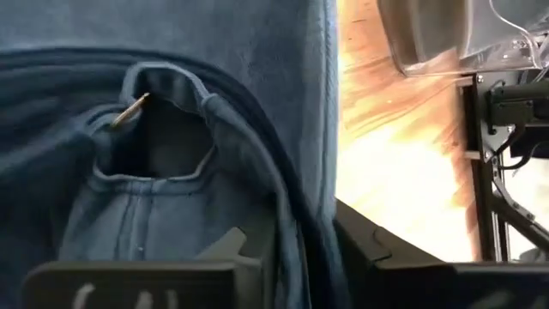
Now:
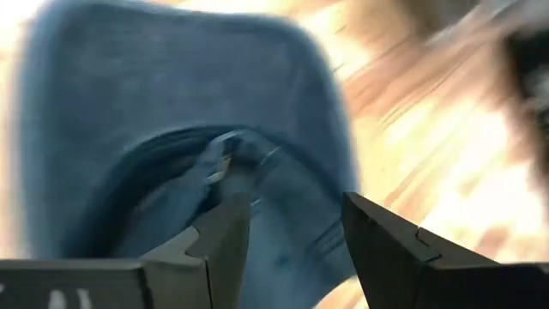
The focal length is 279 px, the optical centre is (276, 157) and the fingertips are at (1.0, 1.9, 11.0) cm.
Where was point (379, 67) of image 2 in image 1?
[357, 77]
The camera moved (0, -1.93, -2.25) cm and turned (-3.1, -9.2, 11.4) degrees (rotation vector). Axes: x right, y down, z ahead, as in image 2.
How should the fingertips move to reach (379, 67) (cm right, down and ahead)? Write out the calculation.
Match in image 1: (357, 77)
Lens distortion: small
Corrected for the turn = (357, 77) rotated by (3.1, 9.2, -11.4) degrees = (389, 35)
Parallax in y = 35 - 67 = -32 px
Pixels from centre = 35 - 157 = -122 px
Depth = (focal length * move down - pixels from centre * move ahead) / parallax = (279 * (-1.93) - (-122) * (-2.25)) / (-32) = (-538.47 - 274.5) / (-32) = -812.97 / (-32) = 25.4 cm
Right of the camera ≈ 9.5 cm
Down from the camera ≈ -8.3 cm
Offset = (right, down, depth) - fingertips = (9.5, -8.3, 25.4) - (1.0, 1.9, 11.0) = (8.5, -10.2, 14.4) cm
Between the fingers? no
